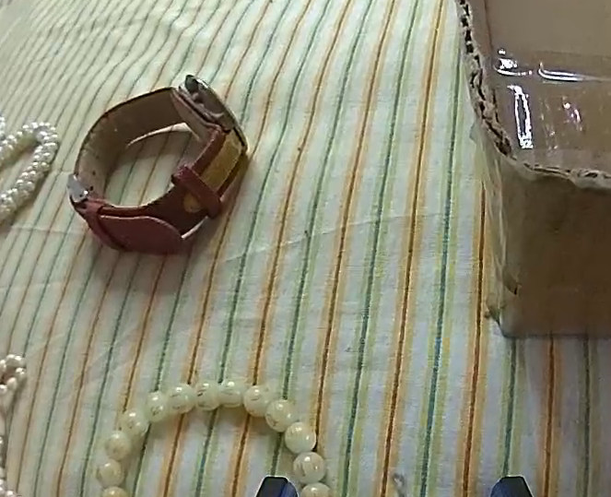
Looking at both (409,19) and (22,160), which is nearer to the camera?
(409,19)

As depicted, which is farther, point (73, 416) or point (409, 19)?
point (409, 19)

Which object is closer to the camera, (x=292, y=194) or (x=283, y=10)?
(x=292, y=194)

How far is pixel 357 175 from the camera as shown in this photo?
0.165 m

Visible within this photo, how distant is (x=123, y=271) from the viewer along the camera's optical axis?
0.568 ft

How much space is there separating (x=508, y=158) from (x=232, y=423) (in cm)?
9.5

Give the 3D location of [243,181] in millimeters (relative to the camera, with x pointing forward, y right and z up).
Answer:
(177, -20, 21)

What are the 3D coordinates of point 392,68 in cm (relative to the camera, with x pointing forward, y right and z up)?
(18.6, 2.7, 6.2)

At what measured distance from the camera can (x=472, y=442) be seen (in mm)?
118

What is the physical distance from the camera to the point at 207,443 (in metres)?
0.137

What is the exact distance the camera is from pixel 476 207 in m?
0.149

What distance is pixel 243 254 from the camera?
16.2 centimetres

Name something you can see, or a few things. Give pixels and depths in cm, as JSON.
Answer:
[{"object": "beads", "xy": [212, 471], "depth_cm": 13.3}]

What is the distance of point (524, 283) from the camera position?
105mm

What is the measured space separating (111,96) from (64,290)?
0.296ft

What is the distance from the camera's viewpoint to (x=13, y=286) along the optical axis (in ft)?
0.612

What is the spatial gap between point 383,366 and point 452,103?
87mm

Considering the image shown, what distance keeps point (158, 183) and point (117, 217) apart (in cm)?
3.1
